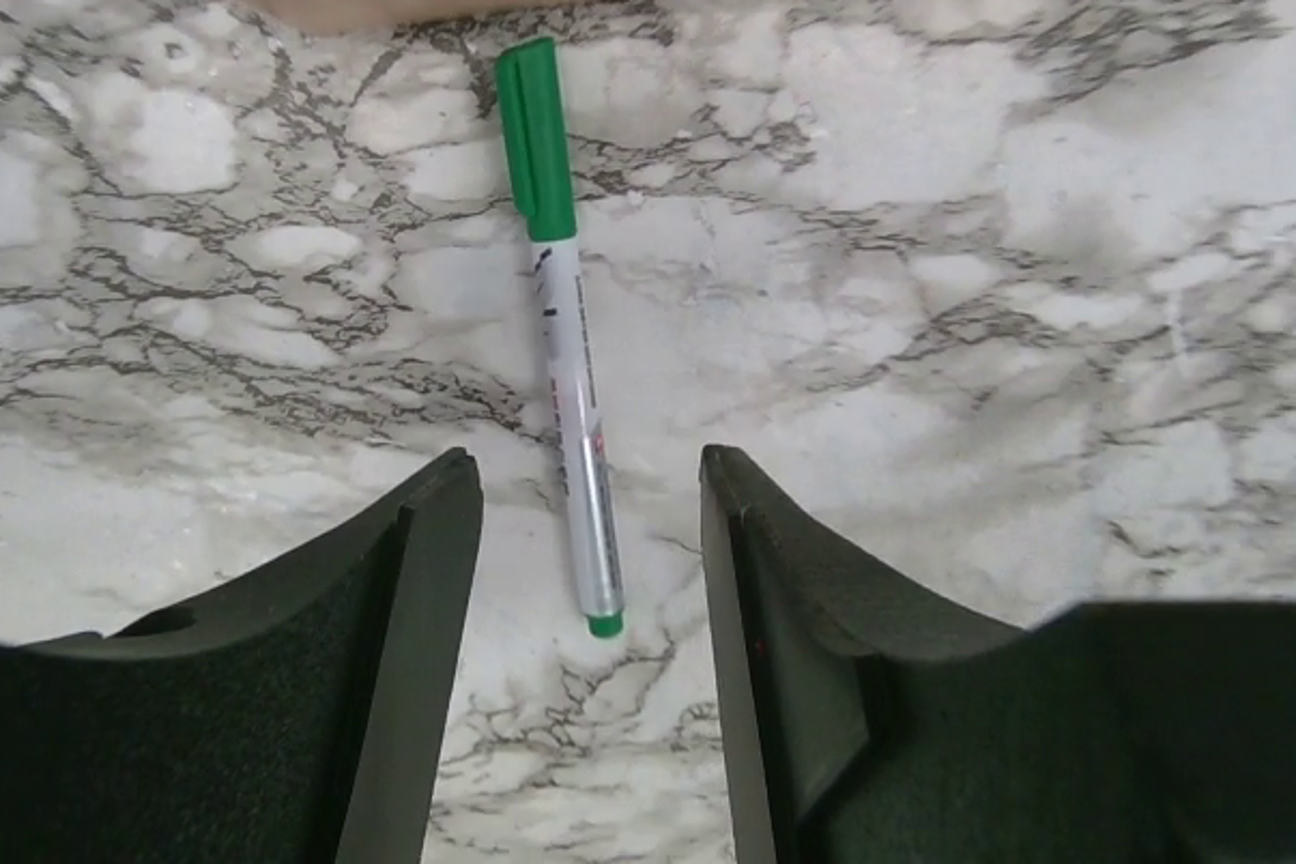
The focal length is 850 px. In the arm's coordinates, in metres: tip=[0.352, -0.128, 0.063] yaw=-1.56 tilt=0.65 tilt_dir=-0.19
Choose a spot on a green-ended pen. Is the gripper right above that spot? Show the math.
Green-ended pen: pixel (527, 74)
Where the gripper would land: (567, 397)
Error right in the picture: about -0.007 m
Error up in the picture: about 0.069 m
Picture right, in the arm's axes = (cos(yaw), sin(yaw)) = (cos(-1.56), sin(-1.56)) = (0.011, -1.000)
Picture up, in the arm's axes = (-sin(yaw), cos(yaw)) = (1.000, 0.011)
Move = error right * picture right + error up * picture up = -0.007 * (0.011, -1.000) + 0.069 * (1.000, 0.011) = (0.069, 0.008) m
Target = tip + move = (0.352, -0.128) + (0.069, 0.008) = (0.421, -0.120) m
Length of the move = sqrt(0.069^2 + 0.008^2) = 0.069 m
Lined up (within 0.02 m)? 0.069 >= 0.02, so no
